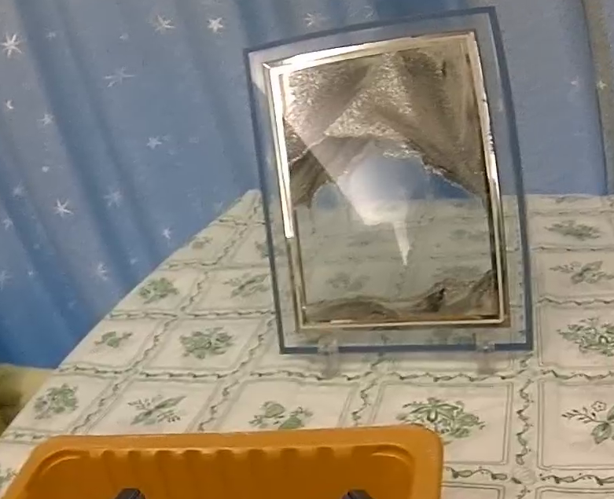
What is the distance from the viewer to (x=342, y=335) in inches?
15.50

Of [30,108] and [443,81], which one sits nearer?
[443,81]

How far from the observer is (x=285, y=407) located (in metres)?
0.37

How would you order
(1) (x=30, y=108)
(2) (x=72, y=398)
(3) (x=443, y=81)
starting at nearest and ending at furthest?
(3) (x=443, y=81) → (2) (x=72, y=398) → (1) (x=30, y=108)

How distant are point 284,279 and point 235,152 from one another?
1.208 ft

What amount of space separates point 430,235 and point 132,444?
219 mm

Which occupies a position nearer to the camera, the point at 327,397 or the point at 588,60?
the point at 327,397

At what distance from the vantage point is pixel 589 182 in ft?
1.93

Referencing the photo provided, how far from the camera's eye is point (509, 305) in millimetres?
353

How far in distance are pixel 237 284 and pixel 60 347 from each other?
2.178 feet

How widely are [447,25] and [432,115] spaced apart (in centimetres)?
6.1

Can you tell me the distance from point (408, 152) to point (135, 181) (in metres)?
0.53

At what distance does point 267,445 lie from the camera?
0.821 feet

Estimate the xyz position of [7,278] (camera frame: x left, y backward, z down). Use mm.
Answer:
(551, -992, 38)

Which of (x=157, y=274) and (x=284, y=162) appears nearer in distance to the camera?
(x=284, y=162)

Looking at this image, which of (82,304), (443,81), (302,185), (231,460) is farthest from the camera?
(82,304)

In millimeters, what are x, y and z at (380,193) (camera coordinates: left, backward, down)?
(-47, -379, -37)

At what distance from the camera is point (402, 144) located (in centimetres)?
37.0

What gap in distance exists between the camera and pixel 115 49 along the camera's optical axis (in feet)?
2.33

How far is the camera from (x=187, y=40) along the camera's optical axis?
0.68 metres

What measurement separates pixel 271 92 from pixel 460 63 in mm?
128

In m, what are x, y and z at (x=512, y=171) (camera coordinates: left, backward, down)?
(-0.127, -0.348, -0.051)

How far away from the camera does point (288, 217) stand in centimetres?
40.2
